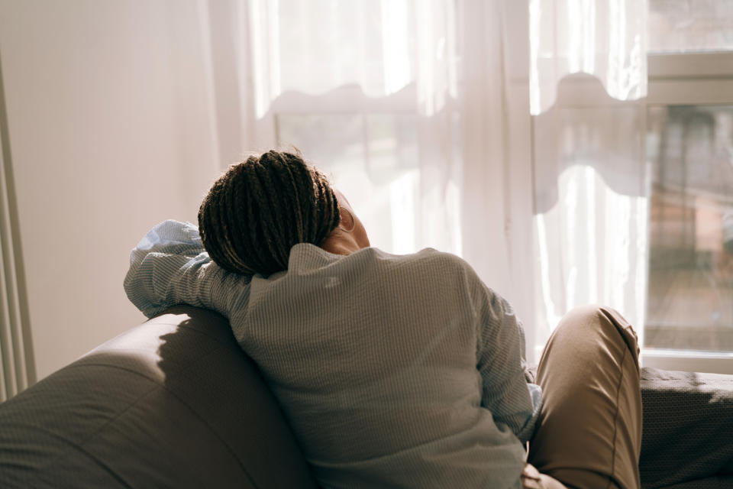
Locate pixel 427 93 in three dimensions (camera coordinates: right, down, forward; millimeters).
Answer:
(191, -469, 2082)

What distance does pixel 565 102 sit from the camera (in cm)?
204

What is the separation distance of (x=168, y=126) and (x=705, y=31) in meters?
1.67

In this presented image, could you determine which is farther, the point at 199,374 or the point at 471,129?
the point at 471,129

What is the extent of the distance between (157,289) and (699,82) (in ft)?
5.69

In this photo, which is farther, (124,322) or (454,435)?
(124,322)

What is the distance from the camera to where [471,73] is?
206 cm

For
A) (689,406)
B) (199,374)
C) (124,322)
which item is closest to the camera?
(199,374)

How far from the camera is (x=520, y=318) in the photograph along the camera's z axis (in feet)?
6.96

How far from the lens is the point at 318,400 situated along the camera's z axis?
36.4 inches

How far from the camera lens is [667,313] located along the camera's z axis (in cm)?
220

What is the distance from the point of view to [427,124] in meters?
2.10

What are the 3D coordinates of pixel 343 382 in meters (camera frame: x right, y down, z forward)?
(-0.03, 0.19, 0.90)

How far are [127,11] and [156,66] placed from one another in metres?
0.19

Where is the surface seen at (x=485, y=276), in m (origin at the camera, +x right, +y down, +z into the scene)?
(0.38, 0.10, 2.14)

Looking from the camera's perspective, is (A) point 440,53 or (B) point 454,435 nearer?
(B) point 454,435

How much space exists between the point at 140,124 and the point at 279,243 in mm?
1204

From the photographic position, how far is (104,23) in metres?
1.84

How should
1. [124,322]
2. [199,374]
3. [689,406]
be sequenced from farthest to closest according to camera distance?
[124,322] → [689,406] → [199,374]

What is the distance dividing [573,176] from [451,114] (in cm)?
42

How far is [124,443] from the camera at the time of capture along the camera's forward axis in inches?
28.0

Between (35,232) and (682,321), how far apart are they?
1.93m

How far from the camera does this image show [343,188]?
2238 mm
